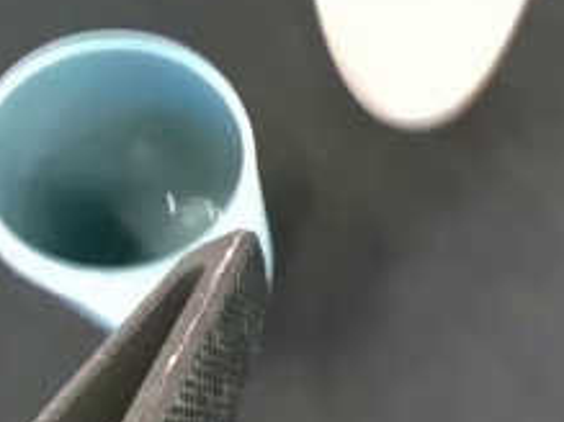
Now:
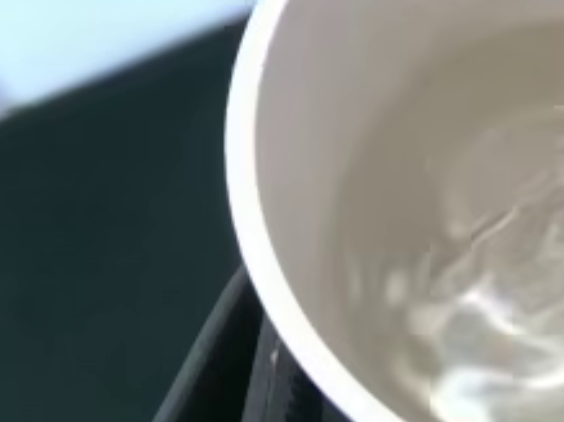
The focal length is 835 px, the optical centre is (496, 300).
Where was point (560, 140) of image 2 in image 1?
out of view
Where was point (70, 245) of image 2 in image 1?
out of view
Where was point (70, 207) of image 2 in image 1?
out of view
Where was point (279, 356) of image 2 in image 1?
on the gripper
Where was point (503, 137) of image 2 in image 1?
out of view
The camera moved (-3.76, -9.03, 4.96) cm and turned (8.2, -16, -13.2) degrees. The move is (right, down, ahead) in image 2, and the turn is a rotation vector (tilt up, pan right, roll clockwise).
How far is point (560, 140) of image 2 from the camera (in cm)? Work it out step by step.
Same point in image 1: out of view, so can't triangulate
Estimated depth ≈ 12.6 cm
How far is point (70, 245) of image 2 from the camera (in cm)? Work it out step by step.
Same point in image 1: out of view, so can't triangulate
Estimated depth ≈ 33.0 cm
